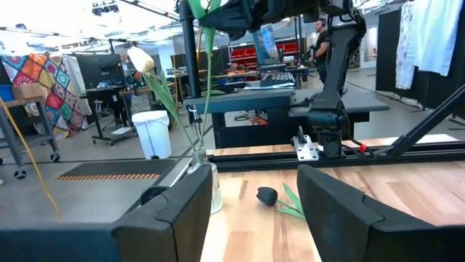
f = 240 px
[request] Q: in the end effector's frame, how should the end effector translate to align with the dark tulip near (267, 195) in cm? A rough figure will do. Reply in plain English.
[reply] 5cm to the right and 21cm down to line up with the dark tulip near (267, 195).
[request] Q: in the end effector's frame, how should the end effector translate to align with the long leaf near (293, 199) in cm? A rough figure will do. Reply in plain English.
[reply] 9cm to the right and 20cm down to line up with the long leaf near (293, 199).
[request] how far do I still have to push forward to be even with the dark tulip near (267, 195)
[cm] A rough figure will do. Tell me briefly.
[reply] 29cm from the fingertips.
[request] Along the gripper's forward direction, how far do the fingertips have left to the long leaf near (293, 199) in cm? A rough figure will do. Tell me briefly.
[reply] 26cm from the fingertips.
